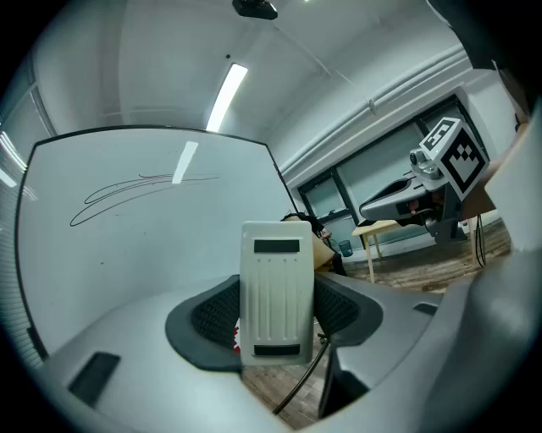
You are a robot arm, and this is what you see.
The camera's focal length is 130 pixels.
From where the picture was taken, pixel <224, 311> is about 6.3 centimeters away.
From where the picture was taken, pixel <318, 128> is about 189.6 centimeters away.
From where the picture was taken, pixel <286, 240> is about 9.1 centimeters away.
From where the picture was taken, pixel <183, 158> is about 43.5 centimeters away.
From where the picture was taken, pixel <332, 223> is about 314.2 centimeters away.
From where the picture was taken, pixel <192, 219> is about 37.3 centimeters away.
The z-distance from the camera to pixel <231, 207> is 49.8 centimeters.
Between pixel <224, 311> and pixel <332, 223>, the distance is 347.8 centimeters.
